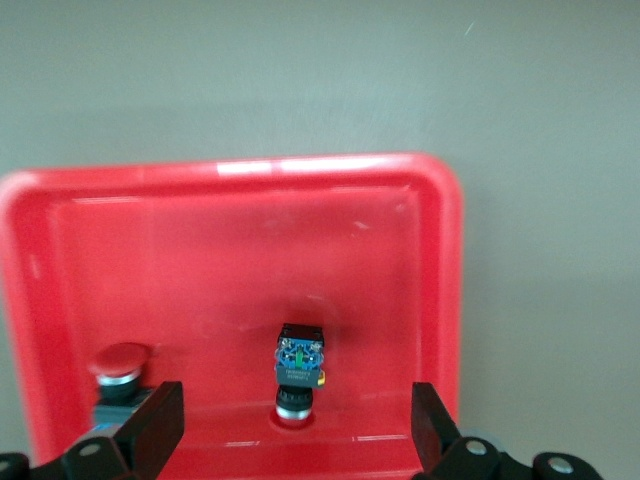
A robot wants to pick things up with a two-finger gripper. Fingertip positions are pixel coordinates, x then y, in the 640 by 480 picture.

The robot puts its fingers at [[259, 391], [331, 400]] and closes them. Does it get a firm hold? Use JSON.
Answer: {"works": true}

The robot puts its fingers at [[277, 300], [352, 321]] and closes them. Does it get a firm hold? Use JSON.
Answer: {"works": false, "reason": "slips"}

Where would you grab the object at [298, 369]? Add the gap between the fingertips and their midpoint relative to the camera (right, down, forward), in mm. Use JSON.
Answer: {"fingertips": [[266, 370], [336, 377]], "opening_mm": 57, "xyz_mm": [-18, 105, 313]}

